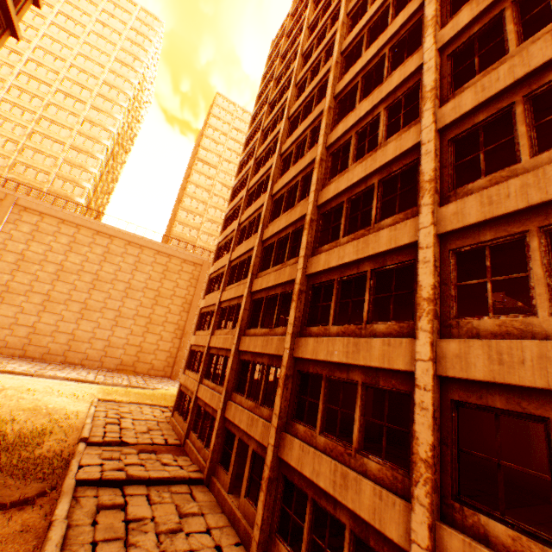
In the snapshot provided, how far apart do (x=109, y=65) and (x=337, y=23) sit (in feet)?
184

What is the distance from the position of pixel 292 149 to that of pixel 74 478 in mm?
18256

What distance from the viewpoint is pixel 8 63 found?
145 ft

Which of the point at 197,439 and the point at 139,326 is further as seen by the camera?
the point at 139,326

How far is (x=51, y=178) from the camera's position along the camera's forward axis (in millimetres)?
44000

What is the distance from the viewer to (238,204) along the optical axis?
2331cm

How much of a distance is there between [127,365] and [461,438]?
38.4m

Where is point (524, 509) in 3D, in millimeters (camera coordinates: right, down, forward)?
(5519, 5174, 6121)

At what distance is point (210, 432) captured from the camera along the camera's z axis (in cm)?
1406

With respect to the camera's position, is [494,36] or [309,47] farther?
[309,47]

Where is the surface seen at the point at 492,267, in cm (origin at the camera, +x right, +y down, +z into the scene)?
(609, -23, 775)

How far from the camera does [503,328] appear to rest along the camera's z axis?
470 centimetres

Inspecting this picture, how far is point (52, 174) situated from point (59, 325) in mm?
26091

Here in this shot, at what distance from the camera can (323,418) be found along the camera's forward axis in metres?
7.70

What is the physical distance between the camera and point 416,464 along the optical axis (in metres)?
5.03

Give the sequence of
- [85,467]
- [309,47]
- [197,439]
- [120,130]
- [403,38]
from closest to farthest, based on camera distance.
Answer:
[403,38]
[85,467]
[197,439]
[309,47]
[120,130]

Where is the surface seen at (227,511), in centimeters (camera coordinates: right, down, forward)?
(-178, 864, 1011)

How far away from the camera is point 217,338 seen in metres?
17.0

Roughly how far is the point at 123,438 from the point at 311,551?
12.1 m

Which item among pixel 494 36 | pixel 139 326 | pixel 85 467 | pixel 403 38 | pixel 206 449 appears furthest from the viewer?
pixel 139 326

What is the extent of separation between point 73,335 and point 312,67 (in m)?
38.6

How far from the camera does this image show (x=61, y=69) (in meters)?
47.9

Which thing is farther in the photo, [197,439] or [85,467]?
[197,439]
